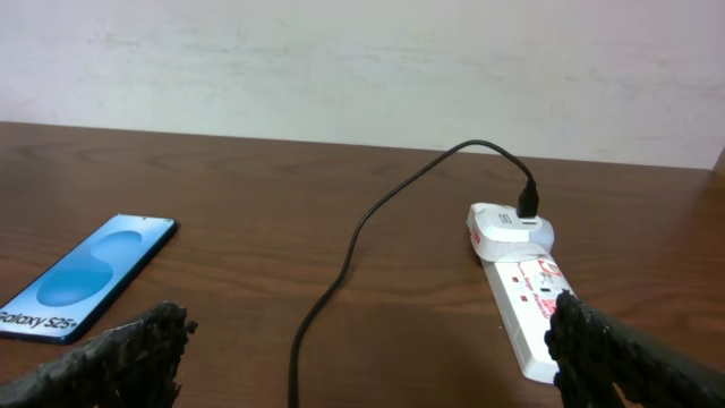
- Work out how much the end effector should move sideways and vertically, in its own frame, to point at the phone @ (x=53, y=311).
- 24.3cm left; 12.7cm down
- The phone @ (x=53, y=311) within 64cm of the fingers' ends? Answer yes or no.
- yes
